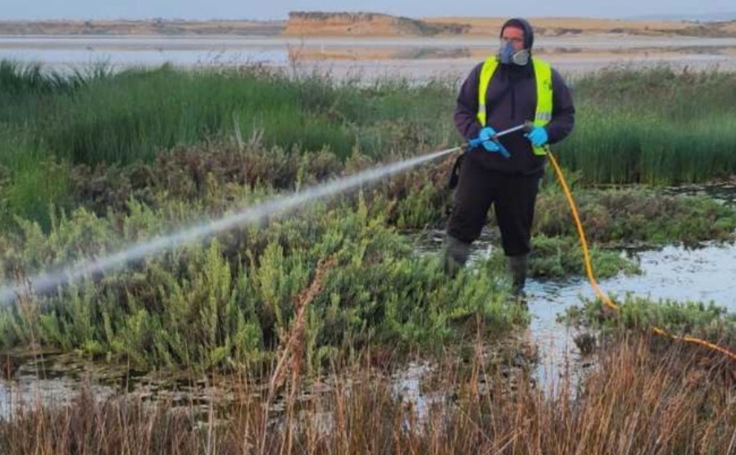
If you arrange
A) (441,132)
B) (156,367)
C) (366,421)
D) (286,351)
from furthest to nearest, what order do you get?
(441,132) > (156,367) > (366,421) > (286,351)

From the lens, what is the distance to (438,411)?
447 cm

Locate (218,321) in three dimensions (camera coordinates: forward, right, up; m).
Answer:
(6.93, -0.87, -0.54)

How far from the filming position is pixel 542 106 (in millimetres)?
8172

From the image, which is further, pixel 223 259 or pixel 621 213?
pixel 621 213

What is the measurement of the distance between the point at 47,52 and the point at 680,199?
4884 centimetres

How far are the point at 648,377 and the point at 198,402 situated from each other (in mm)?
2224

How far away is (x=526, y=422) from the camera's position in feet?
13.7

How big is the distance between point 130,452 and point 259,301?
106 inches

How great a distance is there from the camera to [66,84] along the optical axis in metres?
17.1

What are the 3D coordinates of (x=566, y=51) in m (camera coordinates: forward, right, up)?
(68.94, 11.48, 10.17)

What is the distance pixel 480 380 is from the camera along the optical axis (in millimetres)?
6266

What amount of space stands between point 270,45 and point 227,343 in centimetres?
6763

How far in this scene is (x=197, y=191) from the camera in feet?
36.8

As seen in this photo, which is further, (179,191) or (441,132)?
(441,132)

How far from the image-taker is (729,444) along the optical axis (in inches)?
179

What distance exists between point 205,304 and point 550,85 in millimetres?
2955

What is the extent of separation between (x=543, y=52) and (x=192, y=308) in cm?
6366

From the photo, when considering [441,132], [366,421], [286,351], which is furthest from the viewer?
[441,132]

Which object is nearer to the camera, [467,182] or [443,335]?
[443,335]

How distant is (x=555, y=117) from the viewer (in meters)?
8.28

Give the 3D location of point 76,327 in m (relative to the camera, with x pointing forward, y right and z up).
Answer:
(6.91, -1.69, -0.58)

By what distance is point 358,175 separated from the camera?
11.5m
